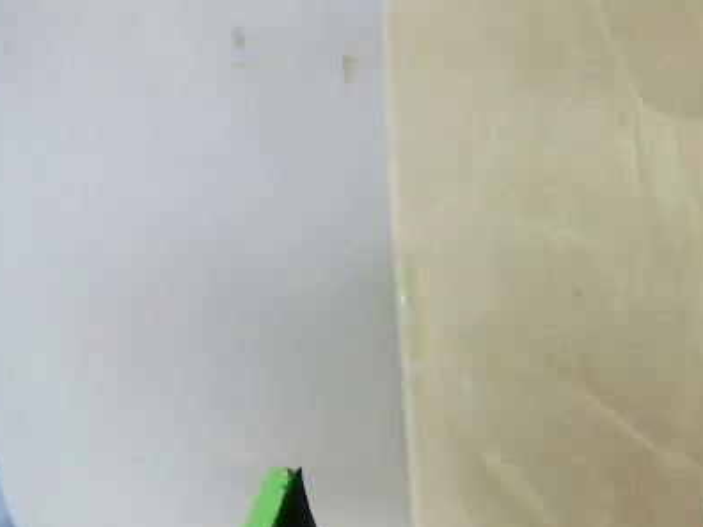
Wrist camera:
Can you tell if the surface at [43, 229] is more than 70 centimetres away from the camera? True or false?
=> False.
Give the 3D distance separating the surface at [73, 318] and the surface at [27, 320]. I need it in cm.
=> 5.3 centimetres.
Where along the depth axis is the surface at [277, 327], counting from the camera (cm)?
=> 33.2 centimetres.
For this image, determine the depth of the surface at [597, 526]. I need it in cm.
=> 10.6 centimetres.
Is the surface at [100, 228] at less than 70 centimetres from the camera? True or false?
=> True.
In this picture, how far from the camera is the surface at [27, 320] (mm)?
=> 415 millimetres.
